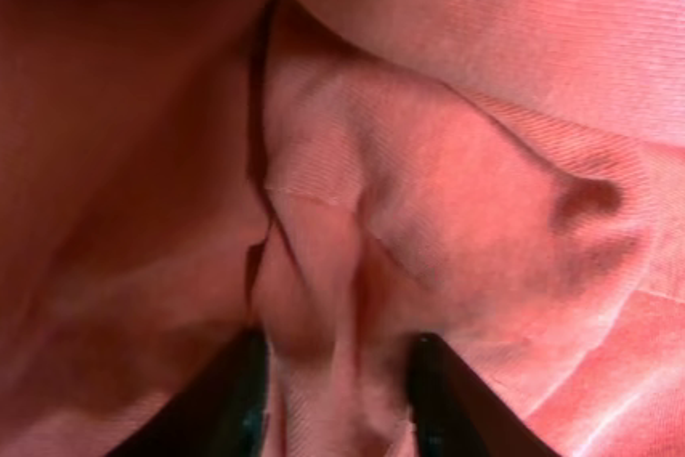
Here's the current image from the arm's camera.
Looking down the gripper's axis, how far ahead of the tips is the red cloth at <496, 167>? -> ~0.6 cm
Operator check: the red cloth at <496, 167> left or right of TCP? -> right
